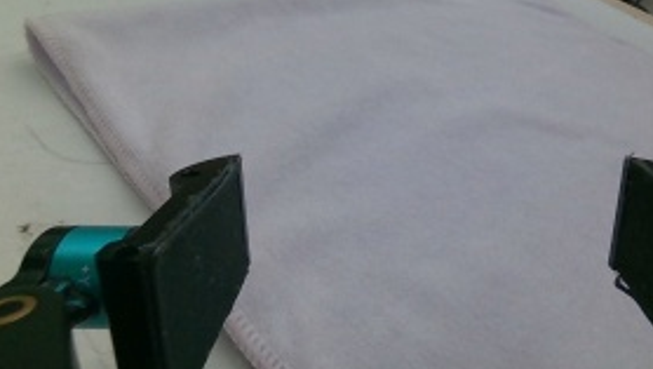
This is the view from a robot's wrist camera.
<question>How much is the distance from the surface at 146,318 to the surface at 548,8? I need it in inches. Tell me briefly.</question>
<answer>Measured point to point, the surface at 146,318 and the surface at 548,8 are 17.3 inches apart.</answer>
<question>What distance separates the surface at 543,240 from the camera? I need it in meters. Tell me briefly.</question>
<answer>Seen from the camera, the surface at 543,240 lies at a depth of 0.203 meters.</answer>
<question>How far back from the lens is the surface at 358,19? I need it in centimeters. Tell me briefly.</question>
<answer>The surface at 358,19 sits 33.1 centimeters from the camera.</answer>
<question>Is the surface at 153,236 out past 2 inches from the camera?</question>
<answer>yes</answer>
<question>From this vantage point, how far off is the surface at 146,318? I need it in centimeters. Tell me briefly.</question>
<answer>Seen from the camera, the surface at 146,318 lies at a depth of 6.7 centimeters.</answer>
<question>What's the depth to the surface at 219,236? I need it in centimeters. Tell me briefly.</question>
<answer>The z-distance from the camera to the surface at 219,236 is 8.7 centimeters.</answer>
